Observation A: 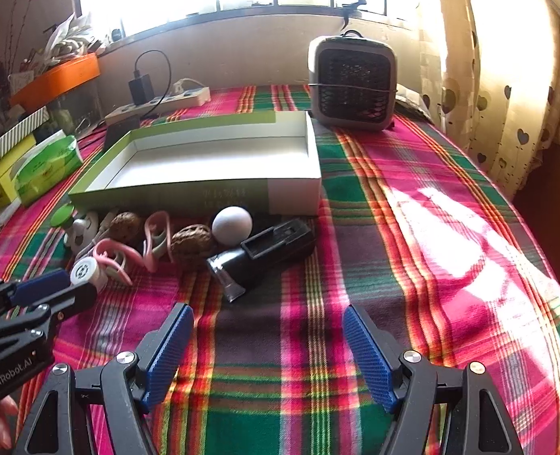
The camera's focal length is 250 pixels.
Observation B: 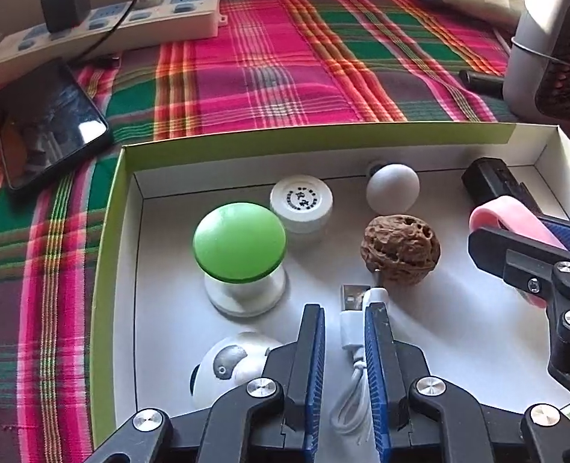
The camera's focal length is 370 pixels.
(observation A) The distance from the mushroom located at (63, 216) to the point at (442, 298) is 31.7 centimeters.
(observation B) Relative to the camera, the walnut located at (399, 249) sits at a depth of 13.5 centimeters.
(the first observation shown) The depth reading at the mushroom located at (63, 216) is 16.5 centimeters.
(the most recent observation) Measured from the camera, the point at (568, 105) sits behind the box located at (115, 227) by 6.7 centimeters.
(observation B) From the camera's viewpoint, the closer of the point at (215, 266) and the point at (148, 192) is the point at (215, 266).
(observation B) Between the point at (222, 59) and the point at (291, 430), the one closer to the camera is the point at (291, 430).
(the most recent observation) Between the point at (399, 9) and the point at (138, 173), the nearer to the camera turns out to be the point at (138, 173).
